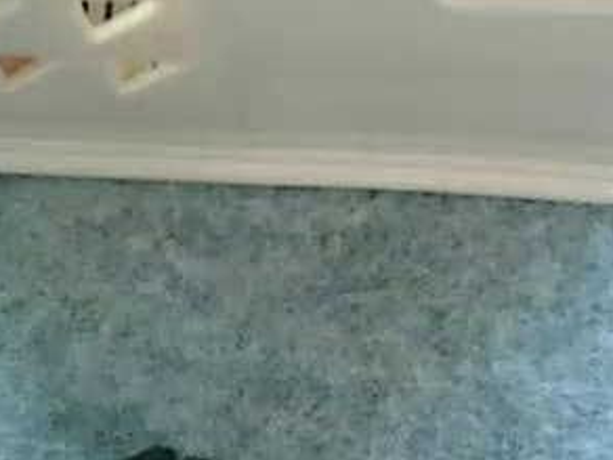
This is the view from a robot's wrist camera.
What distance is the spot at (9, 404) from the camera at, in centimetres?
Depth: 14.3 cm.
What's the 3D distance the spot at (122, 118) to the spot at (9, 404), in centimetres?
About 4.8 cm apart.
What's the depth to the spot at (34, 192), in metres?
Estimated at 0.152 m.
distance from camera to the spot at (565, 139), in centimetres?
About 13.4 cm from the camera.
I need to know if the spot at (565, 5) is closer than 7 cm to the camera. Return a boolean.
False
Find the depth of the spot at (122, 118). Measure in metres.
I'd say 0.134 m.
